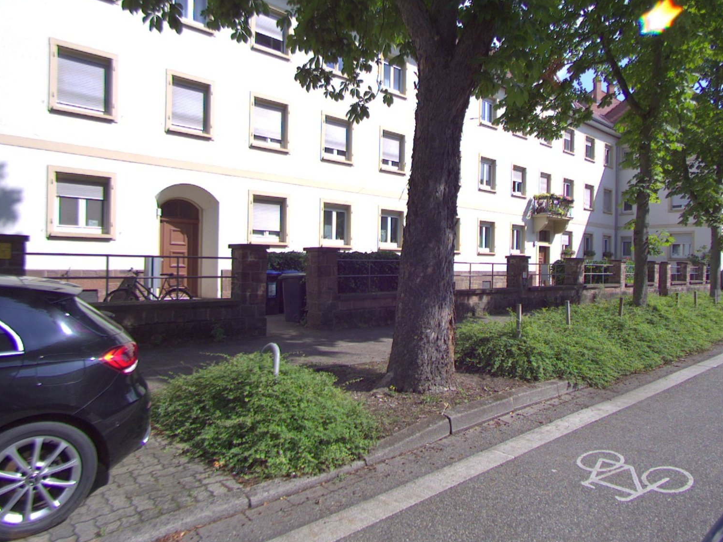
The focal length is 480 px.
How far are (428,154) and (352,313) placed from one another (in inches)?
199

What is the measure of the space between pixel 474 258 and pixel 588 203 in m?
12.2

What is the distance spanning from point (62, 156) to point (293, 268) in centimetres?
626

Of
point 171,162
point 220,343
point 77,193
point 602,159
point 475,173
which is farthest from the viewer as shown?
point 602,159

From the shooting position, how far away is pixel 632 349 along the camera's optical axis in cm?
739

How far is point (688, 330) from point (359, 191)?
11.6 meters

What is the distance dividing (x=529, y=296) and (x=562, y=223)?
14.2m

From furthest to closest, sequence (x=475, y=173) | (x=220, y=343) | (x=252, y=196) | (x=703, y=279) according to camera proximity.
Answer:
(x=703, y=279) > (x=475, y=173) > (x=252, y=196) > (x=220, y=343)

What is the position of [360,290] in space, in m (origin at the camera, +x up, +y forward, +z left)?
(-0.42, 10.83, 0.03)

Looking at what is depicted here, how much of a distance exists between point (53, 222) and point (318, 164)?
26.7 ft

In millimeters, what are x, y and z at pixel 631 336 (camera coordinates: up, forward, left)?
(-1020, 7673, -4362)

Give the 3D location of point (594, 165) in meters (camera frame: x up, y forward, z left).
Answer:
(6.45, 30.02, -14.84)

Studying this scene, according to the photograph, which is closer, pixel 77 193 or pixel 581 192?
pixel 77 193

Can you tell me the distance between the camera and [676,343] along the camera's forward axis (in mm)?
8325

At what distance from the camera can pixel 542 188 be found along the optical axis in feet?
86.6

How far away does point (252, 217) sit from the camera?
596 inches

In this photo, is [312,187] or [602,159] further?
[602,159]

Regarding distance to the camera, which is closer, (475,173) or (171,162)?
(171,162)

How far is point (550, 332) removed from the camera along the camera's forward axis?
21.8 ft

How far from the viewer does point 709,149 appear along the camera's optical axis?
14247 millimetres

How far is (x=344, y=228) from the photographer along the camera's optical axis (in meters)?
17.8

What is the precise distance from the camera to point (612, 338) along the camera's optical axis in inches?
299

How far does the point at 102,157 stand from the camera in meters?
12.4
